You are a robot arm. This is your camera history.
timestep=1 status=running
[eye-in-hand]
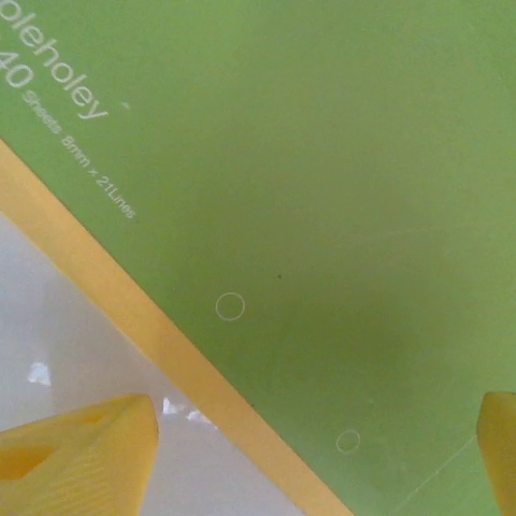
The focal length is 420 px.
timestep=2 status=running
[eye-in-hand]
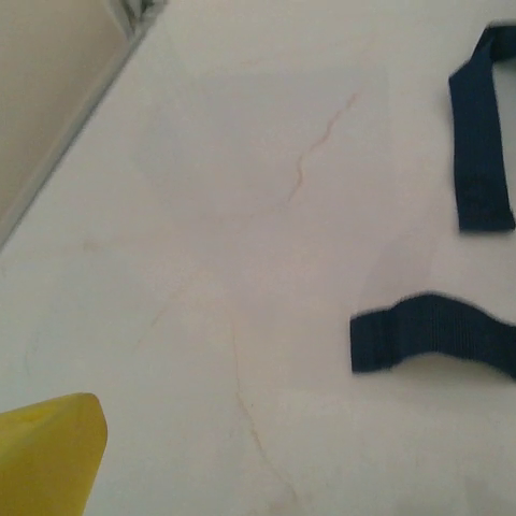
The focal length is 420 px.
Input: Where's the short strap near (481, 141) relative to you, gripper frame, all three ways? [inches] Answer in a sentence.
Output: The short strap near (481, 141) is 3.4 inches to the right, 1.2 inches up and 6.2 inches forward.
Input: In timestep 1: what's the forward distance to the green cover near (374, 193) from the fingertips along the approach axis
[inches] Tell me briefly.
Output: Close to 1.0 inches.
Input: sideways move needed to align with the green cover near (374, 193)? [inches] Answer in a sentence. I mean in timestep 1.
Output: It's 0.5 inches to the right.
